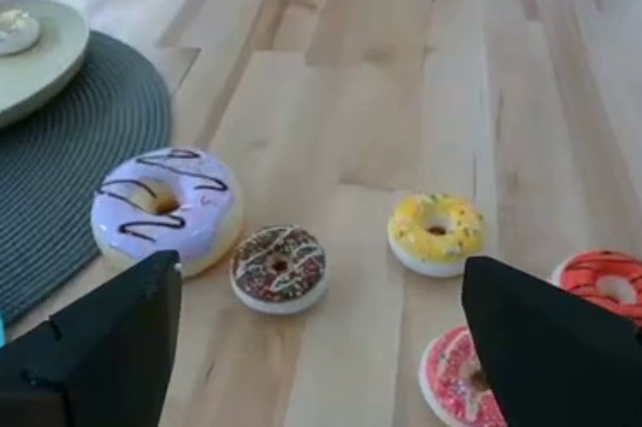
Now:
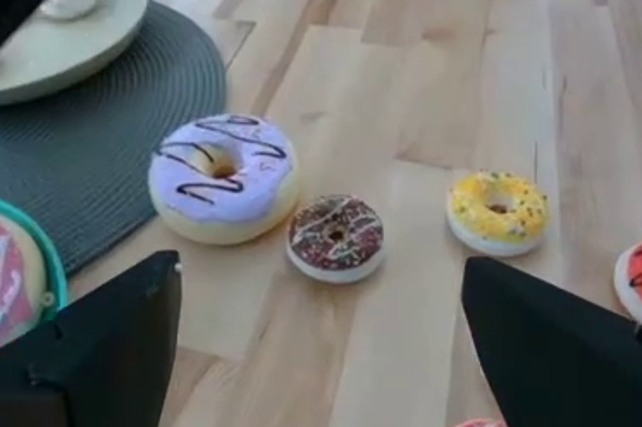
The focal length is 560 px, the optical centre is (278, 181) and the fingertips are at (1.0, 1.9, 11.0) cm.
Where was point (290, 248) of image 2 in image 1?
[234, 283]
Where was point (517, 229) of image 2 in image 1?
[454, 251]
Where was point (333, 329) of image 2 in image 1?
[279, 362]
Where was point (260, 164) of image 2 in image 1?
[202, 198]
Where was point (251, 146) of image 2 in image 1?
[192, 179]
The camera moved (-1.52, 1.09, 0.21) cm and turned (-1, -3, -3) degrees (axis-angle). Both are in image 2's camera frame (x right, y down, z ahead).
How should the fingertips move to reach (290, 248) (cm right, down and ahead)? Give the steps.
Same point in image 1: (234, 283)
Lens distortion: small
With the camera's turn undone = (234, 283) rotated by (1, 3, 3) degrees = (258, 271)
Shift in x = 258 - 290 = -32 px
Pixels from centre = 258 - 278 = -20 px
Depth = (focal length × move right - pixels from centre × move ahead) / shift = (560 × (-1.52) - (-20) × 0.21) / (-32) = (-851.2 - (-4.2)) / (-32) = -847 / (-32) = 26.5 cm
Right of the camera = (x - centre x) × depth / focal length = (290 - 278) × 26.5 / 560 = 0.6 cm
Down from the camera = (y - centre y) × depth / focal length = (248 - 181) × 26.5 / 560 = 3.2 cm
From the fingertips = (right, down, depth) - fingertips = (0.6, 3.2, 26.5) - (1.0, 1.9, 11.0) = (-0.4, 1.3, 15.5) cm
Would closing now pinch that exact spot? no
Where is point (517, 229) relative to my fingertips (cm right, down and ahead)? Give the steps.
Same point in image 1: (454, 251)
Lens distortion: small
With the camera's turn undone = (454, 251) rotated by (1, 3, 3) degrees = (483, 252)
Shift in x = 483 - 517 = -34 px
Pixels from centre = 483 - 278 = 205 px
Depth = (focal length × move right - pixels from centre × move ahead) / shift = (560 × (-1.52) - 205 × 0.21) / (-34) = (-851.2 - 43.05) / (-34) = -894.25 / (-34) = 26.3 cm
Right of the camera = (x - centre x) × depth / focal length = (517 - 278) × 26.3 / 560 = 11.2 cm
Down from the camera = (y - centre y) × depth / focal length = (229 - 181) × 26.3 / 560 = 2.3 cm
From the fingertips = (right, down, depth) - fingertips = (11.2, 2.3, 26.3) - (1.0, 1.9, 11.0) = (10.2, 0.4, 15.3) cm
Would closing now pinch that exact spot? no
